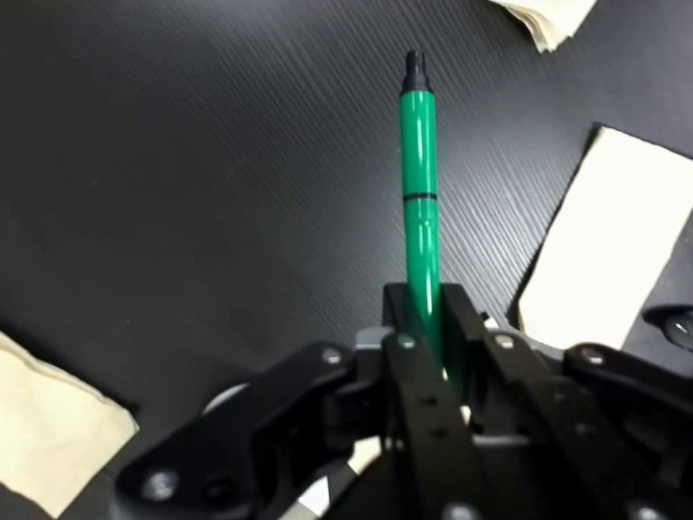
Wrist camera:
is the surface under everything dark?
yes, it's dark

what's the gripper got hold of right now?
a green pen with a black tip

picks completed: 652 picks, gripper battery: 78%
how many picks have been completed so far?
652 picks

Quick one: depth of the spot at pixel (503, 58)?
~35.5 cm

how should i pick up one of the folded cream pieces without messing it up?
pinch all the layers together near the fold and lift gently so it doesn't come open.

please estimate depth for the spot at pixel (665, 245)
~43.3 cm

The spot at pixel (200, 362) and the green pen at (420, 155): which of them is farther from the lens?
the spot at pixel (200, 362)

what depth is the spot at pixel (562, 126) at
~38.1 cm

